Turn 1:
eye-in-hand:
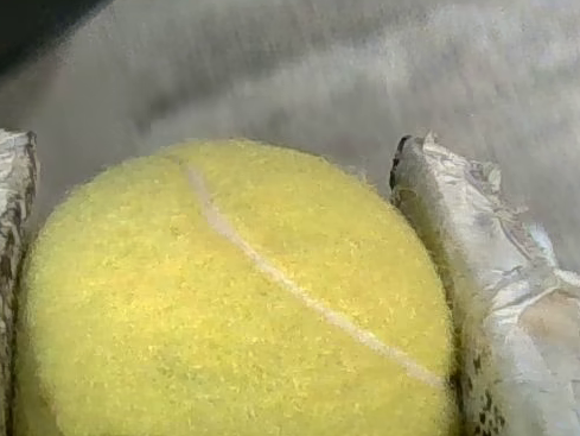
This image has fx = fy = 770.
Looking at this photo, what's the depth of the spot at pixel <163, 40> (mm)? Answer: 678
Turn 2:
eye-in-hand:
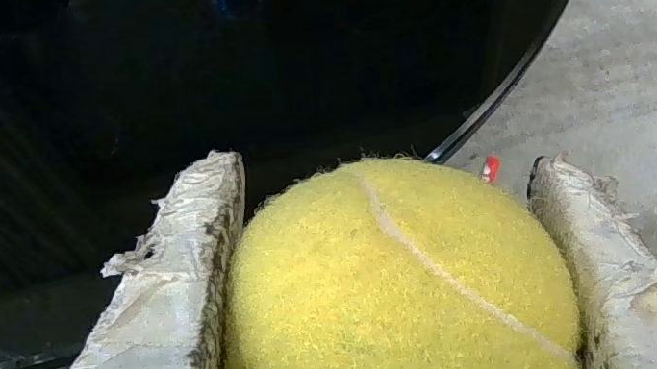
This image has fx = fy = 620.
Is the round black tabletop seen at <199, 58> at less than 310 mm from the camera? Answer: No.
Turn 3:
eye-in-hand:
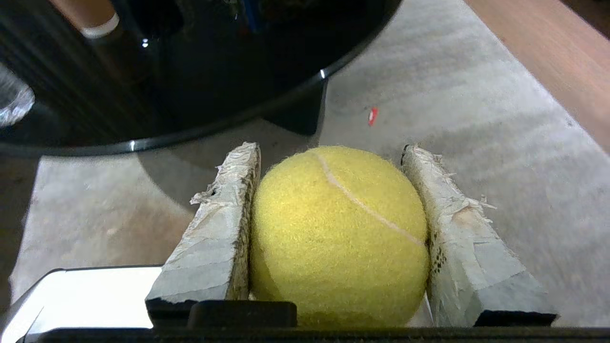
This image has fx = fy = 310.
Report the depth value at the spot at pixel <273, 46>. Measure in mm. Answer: 435
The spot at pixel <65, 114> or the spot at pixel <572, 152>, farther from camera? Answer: spot at pixel <572, 152>
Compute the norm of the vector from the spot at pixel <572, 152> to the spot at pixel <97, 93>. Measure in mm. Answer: 1049
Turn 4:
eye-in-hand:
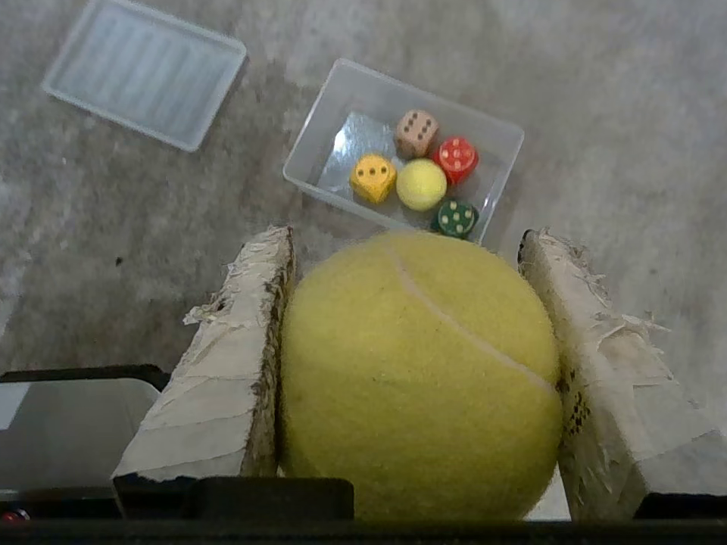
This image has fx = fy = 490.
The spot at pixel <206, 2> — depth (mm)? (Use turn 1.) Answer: 688
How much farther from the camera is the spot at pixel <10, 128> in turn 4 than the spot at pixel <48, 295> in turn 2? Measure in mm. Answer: 413
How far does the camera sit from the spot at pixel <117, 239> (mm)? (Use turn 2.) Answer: 332
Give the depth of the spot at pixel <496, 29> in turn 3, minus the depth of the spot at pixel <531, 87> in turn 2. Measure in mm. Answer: 138
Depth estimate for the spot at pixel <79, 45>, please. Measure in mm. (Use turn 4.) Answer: 744
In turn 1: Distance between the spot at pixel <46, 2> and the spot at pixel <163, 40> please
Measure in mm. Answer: 444
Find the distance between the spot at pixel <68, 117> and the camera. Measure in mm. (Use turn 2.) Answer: 380
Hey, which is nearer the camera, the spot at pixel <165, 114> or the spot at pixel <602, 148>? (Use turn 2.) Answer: spot at pixel <165, 114>
